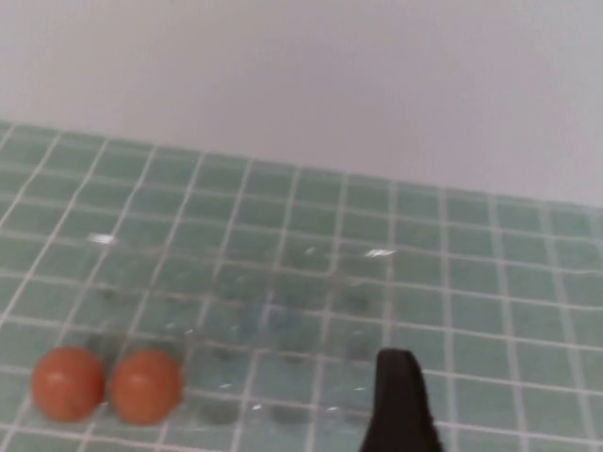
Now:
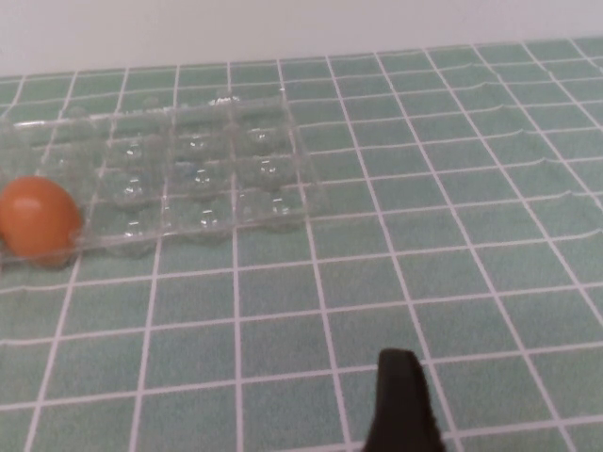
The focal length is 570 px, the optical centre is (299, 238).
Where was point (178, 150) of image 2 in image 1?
[277, 290]
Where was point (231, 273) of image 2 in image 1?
out of view
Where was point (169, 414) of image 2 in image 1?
out of view
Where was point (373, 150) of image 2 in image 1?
[464, 336]
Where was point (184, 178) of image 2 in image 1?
[277, 330]
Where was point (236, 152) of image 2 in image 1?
[331, 306]
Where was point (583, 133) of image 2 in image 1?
out of view
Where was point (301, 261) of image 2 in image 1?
out of view
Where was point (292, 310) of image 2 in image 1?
out of view
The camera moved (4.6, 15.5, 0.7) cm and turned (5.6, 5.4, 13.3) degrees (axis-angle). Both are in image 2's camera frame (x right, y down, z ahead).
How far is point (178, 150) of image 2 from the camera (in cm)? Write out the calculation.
Same point in image 1: (277, 290)
Lens distortion: small
Corrected for the turn = (277, 290) rotated by (-5.6, -5.4, -13.3) degrees = (242, 357)
Shift in y = 357 - 150 = 207 px
Pixels from centre = 357 - 238 = 119 px
Depth = (focal length * move down - pixels from centre * move ahead) / shift = (570 * 15.5 - 119 * 0.7) / 207 = (8835 - 83.3) / 207 = 8751.7 / 207 = 42.3 cm
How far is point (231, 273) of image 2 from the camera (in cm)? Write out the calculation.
Same point in image 1: out of view, so can't triangulate
Estimated depth ≈ 33.5 cm
